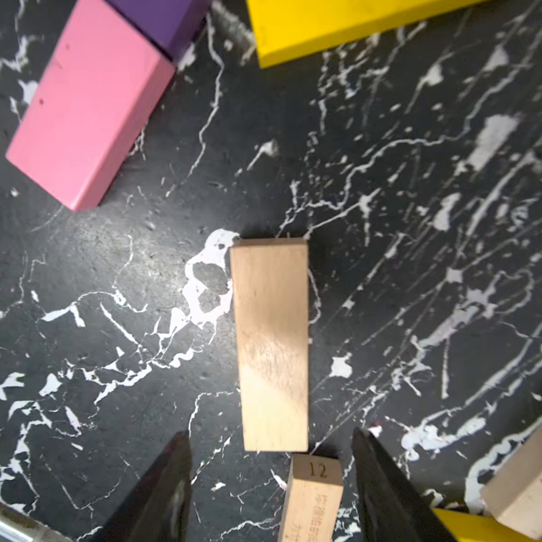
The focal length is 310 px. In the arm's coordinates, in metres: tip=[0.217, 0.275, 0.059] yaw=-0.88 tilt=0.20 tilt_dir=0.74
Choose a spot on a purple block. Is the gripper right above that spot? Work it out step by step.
Purple block: pixel (168, 17)
Spot straight below the gripper: (278, 381)
Offset right in the image ~ -0.035 m
Offset up in the image ~ 0.120 m
Image right, in the arm's axes = (cos(yaw), sin(yaw)) = (cos(-0.88), sin(-0.88)) = (0.637, -0.771)
Image up, in the arm's axes = (-sin(yaw), cos(yaw)) = (0.771, 0.637)
Move = offset right * image right + offset up * image up = -0.035 * (0.637, -0.771) + 0.120 * (0.771, 0.637) = (0.070, 0.103) m
Target = tip + move = (0.217, 0.275) + (0.070, 0.103) = (0.287, 0.378) m
Length of the move = sqrt(0.070**2 + 0.103**2) = 0.125 m
Lined up (within 0.02 m)? 0.125 >= 0.02, so no
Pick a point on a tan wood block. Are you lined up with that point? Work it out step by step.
Tan wood block: pixel (268, 262)
Spot straight below the gripper: (278, 381)
Offset right in the image ~ -0.005 m
Offset up in the image ~ 0.048 m
Image right, in the arm's axes = (cos(yaw), sin(yaw)) = (cos(-0.88), sin(-0.88)) = (0.637, -0.771)
Image up, in the arm's axes = (-sin(yaw), cos(yaw)) = (0.771, 0.637)
Move = offset right * image right + offset up * image up = -0.005 * (0.637, -0.771) + 0.048 * (0.771, 0.637) = (0.034, 0.034) m
Target = tip + move = (0.217, 0.275) + (0.034, 0.034) = (0.251, 0.309) m
Length of the move = sqrt(0.034**2 + 0.034**2) = 0.048 m
Lined up (within 0.02 m)? 0.048 >= 0.02, so no
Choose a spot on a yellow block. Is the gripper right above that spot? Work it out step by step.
Yellow block: pixel (298, 25)
Spot straight below the gripper: (278, 381)
Offset right in the image ~ 0.005 m
Offset up in the image ~ 0.118 m
Image right, in the arm's axes = (cos(yaw), sin(yaw)) = (cos(-0.88), sin(-0.88)) = (0.637, -0.771)
Image up, in the arm's axes = (-sin(yaw), cos(yaw)) = (0.771, 0.637)
Move = offset right * image right + offset up * image up = 0.005 * (0.637, -0.771) + 0.118 * (0.771, 0.637) = (0.094, 0.071) m
Target = tip + move = (0.217, 0.275) + (0.094, 0.071) = (0.311, 0.346) m
Length of the move = sqrt(0.094**2 + 0.071**2) = 0.118 m
Lined up (within 0.02 m)? 0.118 >= 0.02, so no
